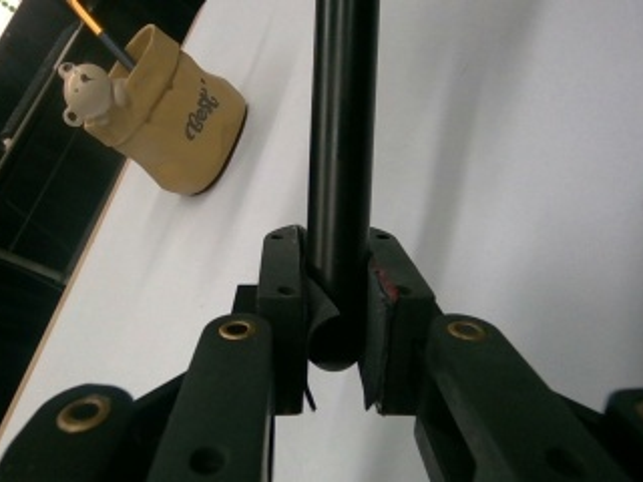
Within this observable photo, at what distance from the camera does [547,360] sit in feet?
0.373

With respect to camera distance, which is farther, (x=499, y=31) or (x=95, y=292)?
(x=95, y=292)

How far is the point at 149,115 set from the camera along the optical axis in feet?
0.796

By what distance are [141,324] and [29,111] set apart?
3.689 feet

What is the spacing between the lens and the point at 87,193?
63.11 inches

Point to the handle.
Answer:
(340,141)

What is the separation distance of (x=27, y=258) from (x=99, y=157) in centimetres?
46.2

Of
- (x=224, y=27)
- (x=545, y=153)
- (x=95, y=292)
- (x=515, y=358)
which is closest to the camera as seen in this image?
(x=515, y=358)

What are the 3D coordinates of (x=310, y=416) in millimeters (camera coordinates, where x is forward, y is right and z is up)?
(153, -4, -62)

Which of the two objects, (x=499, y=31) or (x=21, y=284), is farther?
(x=21, y=284)

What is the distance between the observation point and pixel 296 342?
0.249 feet

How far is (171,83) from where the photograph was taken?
249mm

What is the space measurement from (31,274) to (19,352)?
0.907 feet

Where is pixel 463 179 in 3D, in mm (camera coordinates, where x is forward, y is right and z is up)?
(154, 48, 21)

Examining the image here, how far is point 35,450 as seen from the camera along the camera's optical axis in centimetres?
4.8

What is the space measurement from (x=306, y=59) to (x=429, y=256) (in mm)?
174

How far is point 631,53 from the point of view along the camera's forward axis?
13.5 centimetres

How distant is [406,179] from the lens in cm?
17.1
